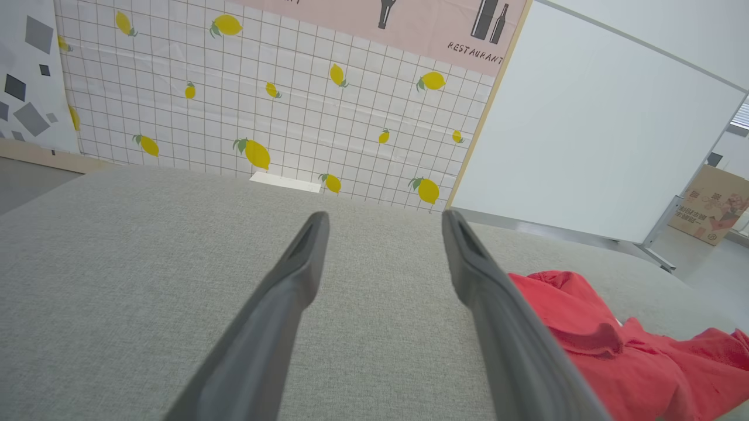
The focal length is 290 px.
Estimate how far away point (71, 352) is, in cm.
17.9
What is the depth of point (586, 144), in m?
1.082
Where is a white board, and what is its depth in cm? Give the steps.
Location: (610, 116)
Opposite edges: (565, 228), (640, 45)
Span in the image = sqrt((640 - 565)^2 + (228 - 45)^2) = 198 px
Actual span: about 74.0 cm
Distance = focal length * actual span / span in the image = 290 * 74.0 / 198 = 108.4 cm
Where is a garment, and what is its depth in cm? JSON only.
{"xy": [656, 376], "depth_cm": 19.3}
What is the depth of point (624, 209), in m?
1.236
